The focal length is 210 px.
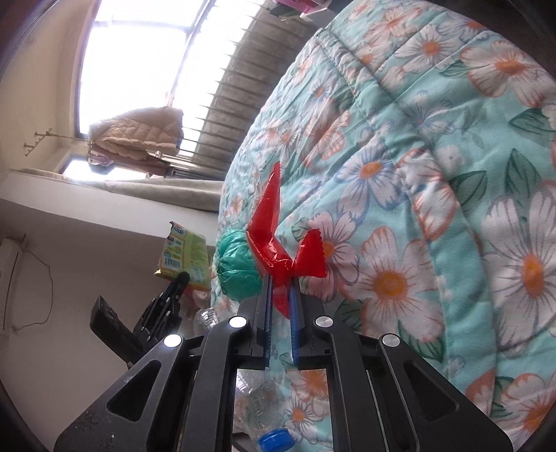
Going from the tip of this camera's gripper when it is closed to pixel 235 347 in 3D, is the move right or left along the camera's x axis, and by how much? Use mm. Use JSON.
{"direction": "left", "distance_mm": 19}

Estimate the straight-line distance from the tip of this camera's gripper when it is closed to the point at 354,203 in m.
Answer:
0.071

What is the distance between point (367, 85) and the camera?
14.0 centimetres

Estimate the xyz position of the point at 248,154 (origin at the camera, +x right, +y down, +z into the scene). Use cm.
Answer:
(-6.9, -14.4, 39.7)

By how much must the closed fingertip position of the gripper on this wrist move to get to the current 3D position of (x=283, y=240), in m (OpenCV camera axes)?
(-0.002, -0.024, 0.084)

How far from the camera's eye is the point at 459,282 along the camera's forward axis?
2.83 inches

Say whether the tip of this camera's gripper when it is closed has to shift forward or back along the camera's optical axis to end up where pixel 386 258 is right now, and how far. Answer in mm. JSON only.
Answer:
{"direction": "back", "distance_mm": 19}

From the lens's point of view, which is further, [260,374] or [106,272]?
[106,272]

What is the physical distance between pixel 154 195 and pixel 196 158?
3.993 feet

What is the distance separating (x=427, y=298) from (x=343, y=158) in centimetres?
11.7

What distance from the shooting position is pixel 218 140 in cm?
218.4

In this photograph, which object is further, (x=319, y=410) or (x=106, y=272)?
(x=106, y=272)

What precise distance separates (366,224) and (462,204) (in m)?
0.062

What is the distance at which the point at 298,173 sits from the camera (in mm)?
222

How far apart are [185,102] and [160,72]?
1.555ft

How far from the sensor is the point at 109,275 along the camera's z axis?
1.236 metres

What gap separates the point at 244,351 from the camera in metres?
0.066

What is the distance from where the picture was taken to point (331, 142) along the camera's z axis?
6.81 inches

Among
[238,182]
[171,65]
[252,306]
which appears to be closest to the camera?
[252,306]

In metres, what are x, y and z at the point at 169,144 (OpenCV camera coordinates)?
(-0.984, -0.719, 1.541)

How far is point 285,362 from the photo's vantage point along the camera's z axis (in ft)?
0.572

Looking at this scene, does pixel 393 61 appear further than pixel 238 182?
No

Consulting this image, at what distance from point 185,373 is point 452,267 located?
0.391 ft

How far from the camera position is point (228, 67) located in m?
1.546

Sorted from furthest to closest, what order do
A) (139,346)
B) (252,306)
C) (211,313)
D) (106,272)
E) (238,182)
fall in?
(106,272) → (238,182) → (211,313) → (139,346) → (252,306)

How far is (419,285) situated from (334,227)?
0.077m

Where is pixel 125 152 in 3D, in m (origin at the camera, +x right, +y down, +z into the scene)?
(-1.361, -0.655, 1.379)
